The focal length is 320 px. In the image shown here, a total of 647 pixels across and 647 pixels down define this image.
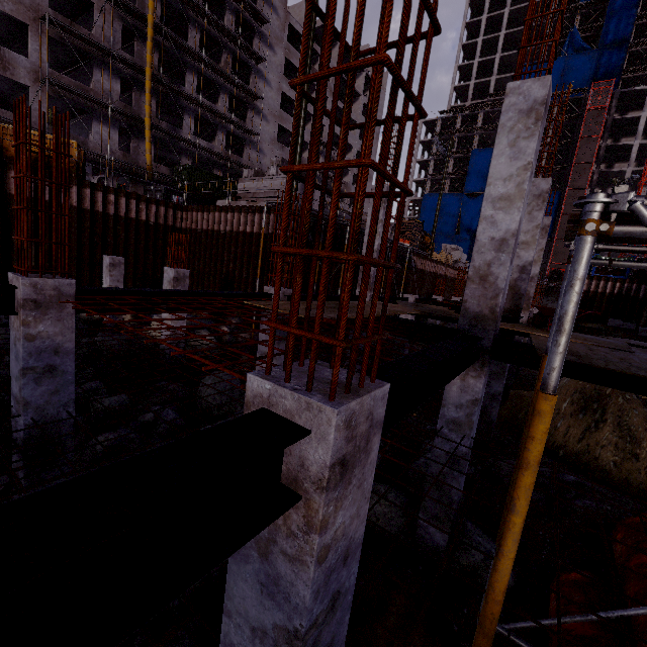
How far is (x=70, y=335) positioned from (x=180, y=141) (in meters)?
35.5

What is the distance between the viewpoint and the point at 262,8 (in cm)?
3762

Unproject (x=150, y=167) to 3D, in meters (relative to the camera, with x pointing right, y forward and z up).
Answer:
(-15.17, 28.30, 13.66)

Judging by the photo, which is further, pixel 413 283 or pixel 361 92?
pixel 361 92

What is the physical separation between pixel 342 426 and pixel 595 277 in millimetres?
33927

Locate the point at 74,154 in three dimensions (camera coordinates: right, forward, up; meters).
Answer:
(-11.43, 14.84, 7.77)

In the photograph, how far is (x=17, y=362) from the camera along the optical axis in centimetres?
457

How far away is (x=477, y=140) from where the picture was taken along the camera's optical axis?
63.1m

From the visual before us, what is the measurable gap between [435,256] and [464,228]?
30.3 metres

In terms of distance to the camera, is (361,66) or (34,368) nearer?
(361,66)

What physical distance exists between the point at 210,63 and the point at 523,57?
37424mm

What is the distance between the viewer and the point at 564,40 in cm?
5809

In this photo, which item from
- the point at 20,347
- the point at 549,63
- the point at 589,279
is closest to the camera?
the point at 20,347

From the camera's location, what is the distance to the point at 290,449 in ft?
5.44

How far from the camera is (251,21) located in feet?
121

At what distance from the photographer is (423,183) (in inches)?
2857

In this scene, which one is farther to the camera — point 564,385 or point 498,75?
point 498,75

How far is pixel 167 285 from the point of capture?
11398 millimetres

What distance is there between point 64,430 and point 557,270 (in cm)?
6817

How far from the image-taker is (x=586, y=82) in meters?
55.1

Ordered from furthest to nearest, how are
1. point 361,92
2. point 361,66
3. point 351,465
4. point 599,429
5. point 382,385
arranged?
point 361,92 → point 599,429 → point 382,385 → point 351,465 → point 361,66

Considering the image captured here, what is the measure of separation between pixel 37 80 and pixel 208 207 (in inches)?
795

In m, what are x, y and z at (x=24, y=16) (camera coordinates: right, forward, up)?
(-21.05, 22.80, 21.62)
